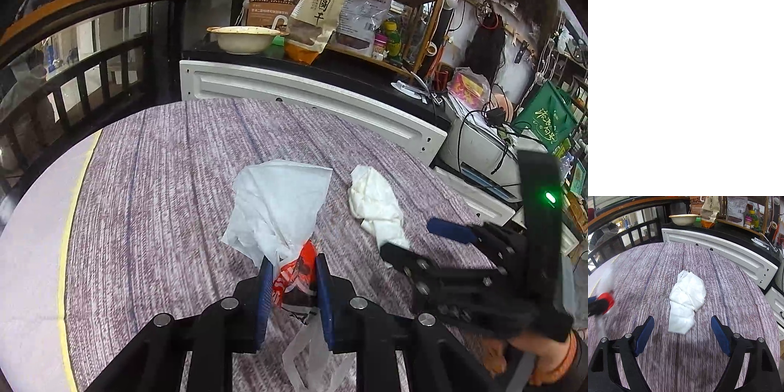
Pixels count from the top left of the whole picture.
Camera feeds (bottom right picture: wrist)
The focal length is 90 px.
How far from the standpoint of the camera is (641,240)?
102.5cm

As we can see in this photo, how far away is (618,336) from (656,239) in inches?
53.57

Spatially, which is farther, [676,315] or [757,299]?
[757,299]

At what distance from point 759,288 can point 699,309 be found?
0.168m

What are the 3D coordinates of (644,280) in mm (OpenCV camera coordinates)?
(-102, -32, 213)

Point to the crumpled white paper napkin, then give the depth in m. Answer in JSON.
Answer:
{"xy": [686, 299], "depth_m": 0.148}

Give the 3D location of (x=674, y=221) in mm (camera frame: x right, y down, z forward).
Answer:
(-69, -464, 461)

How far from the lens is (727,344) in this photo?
0.067 meters

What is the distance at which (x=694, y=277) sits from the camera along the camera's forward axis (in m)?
0.169

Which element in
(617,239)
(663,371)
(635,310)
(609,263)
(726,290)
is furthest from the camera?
(617,239)

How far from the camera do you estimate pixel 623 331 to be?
0.135 metres

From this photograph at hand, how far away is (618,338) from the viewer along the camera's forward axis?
12.6cm

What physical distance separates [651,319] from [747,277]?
0.240m

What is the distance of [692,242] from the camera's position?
0.487m

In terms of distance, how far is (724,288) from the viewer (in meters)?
0.187

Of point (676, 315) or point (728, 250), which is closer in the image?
point (676, 315)

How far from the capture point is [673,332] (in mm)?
137

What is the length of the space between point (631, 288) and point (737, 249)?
1.433 feet
